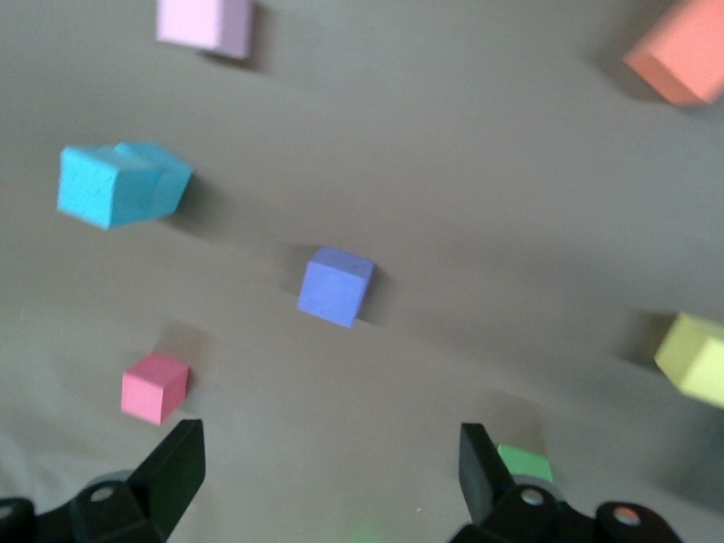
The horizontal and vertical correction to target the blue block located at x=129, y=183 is 21.8 centimeters left and 11.6 centimeters up.
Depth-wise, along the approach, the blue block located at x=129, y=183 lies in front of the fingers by 28.2 centimeters.
